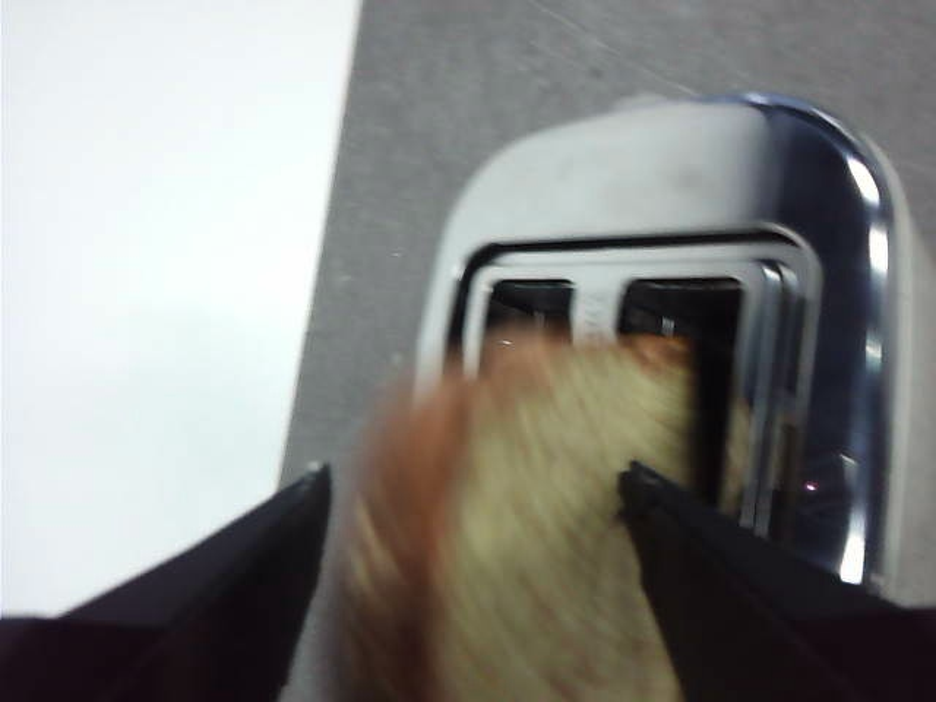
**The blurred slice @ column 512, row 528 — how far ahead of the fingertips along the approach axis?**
around 0.018 m

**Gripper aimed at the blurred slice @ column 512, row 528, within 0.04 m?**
yes

